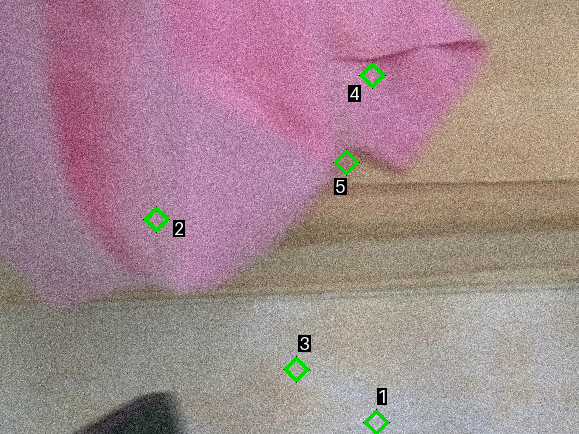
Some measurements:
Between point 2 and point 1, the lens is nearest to point 2.
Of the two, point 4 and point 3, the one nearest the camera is point 3.
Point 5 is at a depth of 34.7 cm.
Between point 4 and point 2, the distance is 19.4 cm.
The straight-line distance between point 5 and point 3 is 8.9 cm.
